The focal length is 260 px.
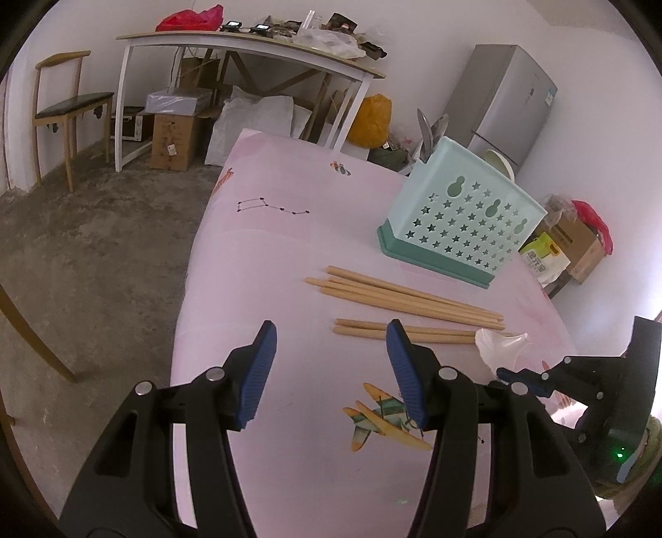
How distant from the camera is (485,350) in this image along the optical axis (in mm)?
202

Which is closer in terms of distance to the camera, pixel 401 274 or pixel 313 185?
pixel 401 274

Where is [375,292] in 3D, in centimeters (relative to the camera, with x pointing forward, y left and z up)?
(21.8, -3.7, -2.5)

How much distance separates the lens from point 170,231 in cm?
80.7

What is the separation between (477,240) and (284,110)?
1.404 metres

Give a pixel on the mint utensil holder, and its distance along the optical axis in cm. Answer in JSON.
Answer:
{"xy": [459, 218], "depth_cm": 24.7}

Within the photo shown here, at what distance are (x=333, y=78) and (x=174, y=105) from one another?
118.0 centimetres

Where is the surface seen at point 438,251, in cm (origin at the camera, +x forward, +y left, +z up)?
(27.6, -12.4, 1.5)

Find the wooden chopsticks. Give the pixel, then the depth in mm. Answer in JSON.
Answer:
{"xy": [409, 301], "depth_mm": 226}

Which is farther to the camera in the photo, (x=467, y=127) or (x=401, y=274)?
(x=467, y=127)

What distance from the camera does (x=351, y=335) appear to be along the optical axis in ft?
0.590

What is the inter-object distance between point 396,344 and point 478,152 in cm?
197.8

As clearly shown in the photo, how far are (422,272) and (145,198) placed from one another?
1138mm

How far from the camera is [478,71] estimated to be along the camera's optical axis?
138.5 cm

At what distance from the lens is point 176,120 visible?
91.2 cm

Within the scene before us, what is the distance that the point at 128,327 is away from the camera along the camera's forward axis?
505 millimetres

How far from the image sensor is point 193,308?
15.4 centimetres

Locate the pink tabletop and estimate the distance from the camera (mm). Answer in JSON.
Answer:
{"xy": [290, 248], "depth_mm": 226}

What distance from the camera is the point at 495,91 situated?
1.221m

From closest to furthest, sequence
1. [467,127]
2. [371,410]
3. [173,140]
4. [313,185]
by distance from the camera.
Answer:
1. [371,410]
2. [313,185]
3. [173,140]
4. [467,127]
